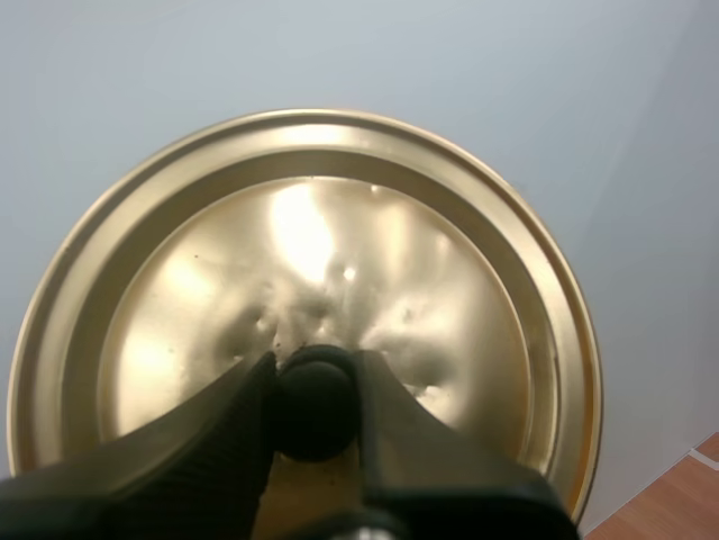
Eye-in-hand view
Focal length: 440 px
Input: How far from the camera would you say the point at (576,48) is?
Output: About 43.6 cm.
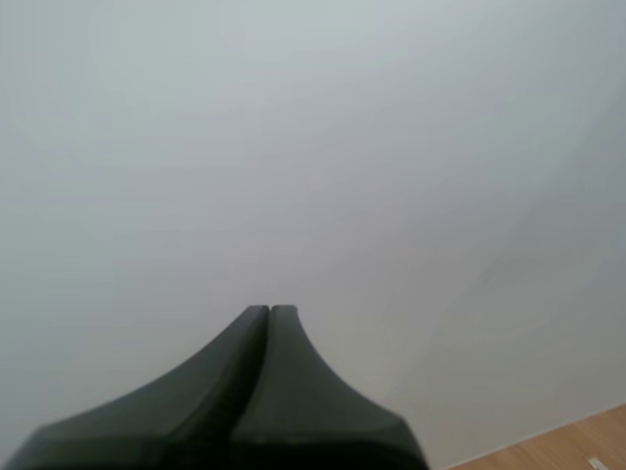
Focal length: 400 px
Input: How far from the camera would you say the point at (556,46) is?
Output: About 44.2 cm.
